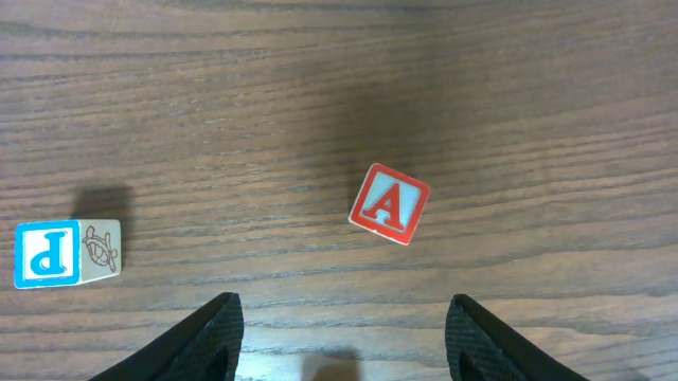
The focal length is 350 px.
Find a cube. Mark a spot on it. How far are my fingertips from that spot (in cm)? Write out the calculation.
Where the fingertips would meet: pixel (337, 312), depth ≈ 9.5 cm
Cube: pixel (67, 250), depth ≈ 15.4 cm
Forward = object depth − fingertip depth = 15.4 − 9.5 = 5.9 cm
Right of the fingertips ≈ -12.3 cm
Down from the fingertips ≈ -0.7 cm
Straight-line distance = √(forward² + right² + down²) = √(5.9² + (-12.3)² + (-0.7)²) = 13.7 cm
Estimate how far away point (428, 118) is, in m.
0.192
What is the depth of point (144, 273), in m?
0.184
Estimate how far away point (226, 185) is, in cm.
18.8
